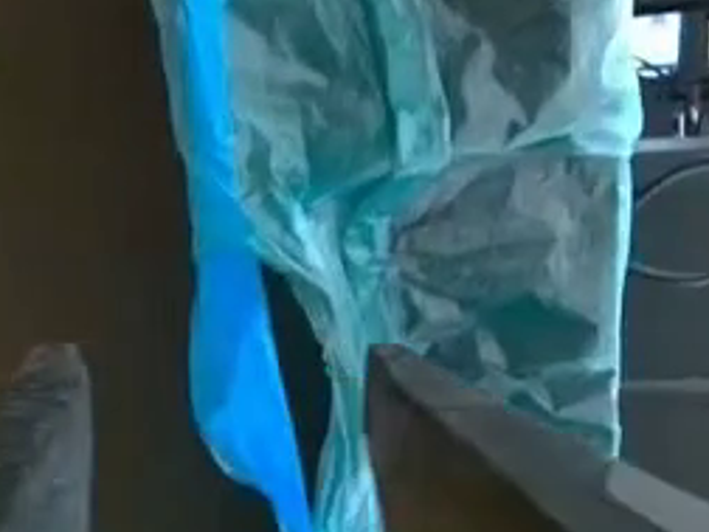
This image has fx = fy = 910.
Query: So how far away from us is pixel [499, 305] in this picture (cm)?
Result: About 14.0 centimeters.
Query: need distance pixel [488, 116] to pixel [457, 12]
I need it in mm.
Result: About 16 millimeters.
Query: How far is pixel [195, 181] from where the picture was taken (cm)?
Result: About 13.3 centimeters.
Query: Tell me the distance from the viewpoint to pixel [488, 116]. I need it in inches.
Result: About 5.7 inches.
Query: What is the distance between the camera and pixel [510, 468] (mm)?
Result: About 78 millimeters.
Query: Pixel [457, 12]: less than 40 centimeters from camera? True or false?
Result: True.
